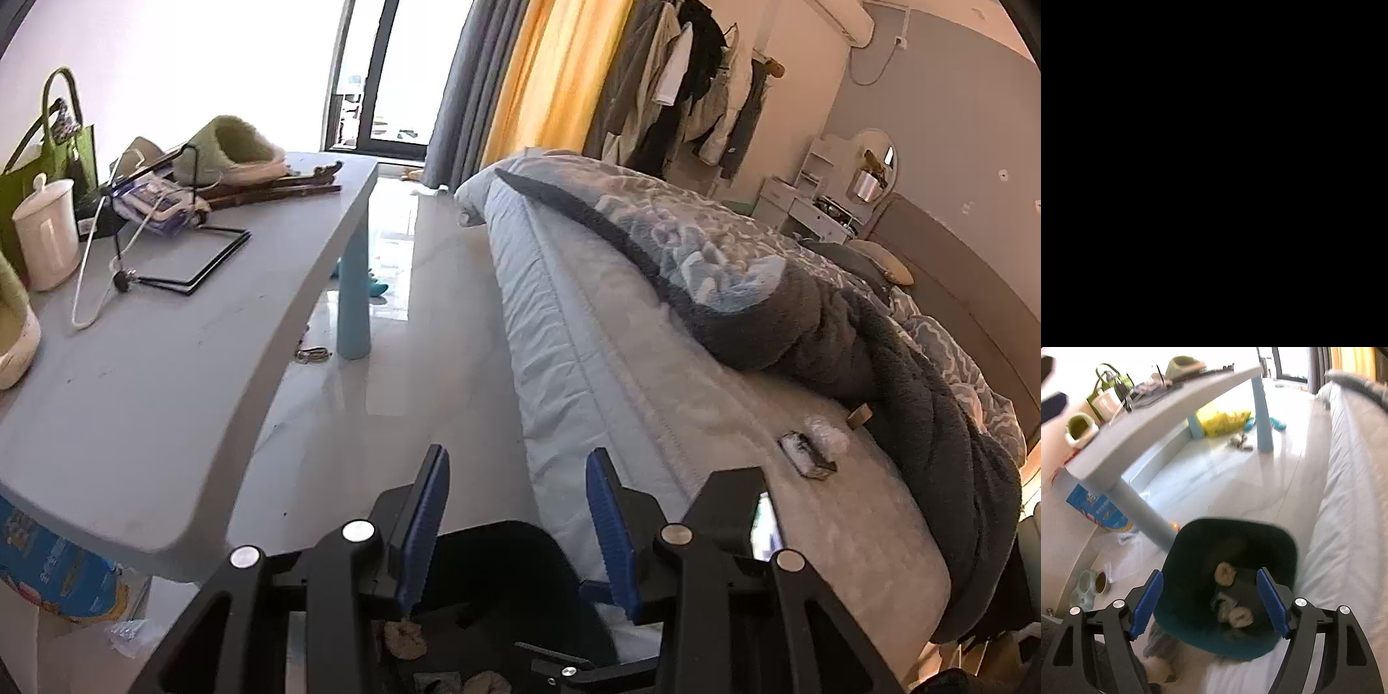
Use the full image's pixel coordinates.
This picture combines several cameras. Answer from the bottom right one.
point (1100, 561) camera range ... 68.2cm
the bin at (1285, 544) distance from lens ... 26.3cm
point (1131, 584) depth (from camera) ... 57.6cm
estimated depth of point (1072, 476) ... 23.8cm
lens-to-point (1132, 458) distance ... 23.4cm
